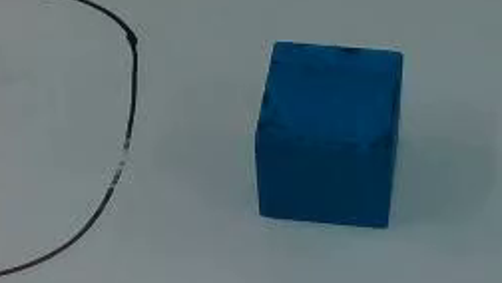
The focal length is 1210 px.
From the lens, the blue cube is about 44 centimetres away.
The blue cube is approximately 5 centimetres in width.
